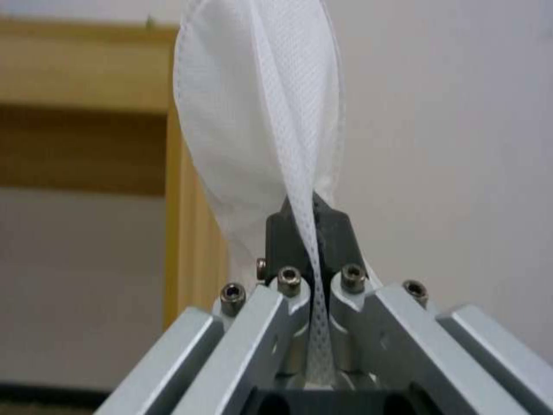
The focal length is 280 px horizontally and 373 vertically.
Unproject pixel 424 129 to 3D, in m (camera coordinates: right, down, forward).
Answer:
(0.448, -0.183, 0.855)

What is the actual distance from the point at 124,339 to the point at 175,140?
613 millimetres

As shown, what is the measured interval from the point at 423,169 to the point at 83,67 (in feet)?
2.84

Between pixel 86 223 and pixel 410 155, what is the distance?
3.096 feet

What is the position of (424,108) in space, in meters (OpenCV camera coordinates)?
(0.444, -0.231, 0.850)

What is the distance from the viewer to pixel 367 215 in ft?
2.91

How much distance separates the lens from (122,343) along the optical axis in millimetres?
777

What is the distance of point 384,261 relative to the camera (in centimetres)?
89.2

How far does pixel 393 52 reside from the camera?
2.760ft

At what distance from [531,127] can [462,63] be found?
9.90 inches

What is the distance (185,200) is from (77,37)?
0.699ft

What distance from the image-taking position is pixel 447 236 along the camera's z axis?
34.32 inches

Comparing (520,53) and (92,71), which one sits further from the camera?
(520,53)

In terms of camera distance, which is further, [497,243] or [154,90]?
[497,243]

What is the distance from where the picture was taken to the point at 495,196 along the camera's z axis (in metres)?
0.85

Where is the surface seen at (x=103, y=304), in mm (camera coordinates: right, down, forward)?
(-483, 199, 765)

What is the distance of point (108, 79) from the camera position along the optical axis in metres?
0.37

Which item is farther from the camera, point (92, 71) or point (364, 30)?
point (364, 30)

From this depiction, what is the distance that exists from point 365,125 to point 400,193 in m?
0.19

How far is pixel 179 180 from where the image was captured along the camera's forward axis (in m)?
0.38

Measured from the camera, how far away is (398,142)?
2.835 feet
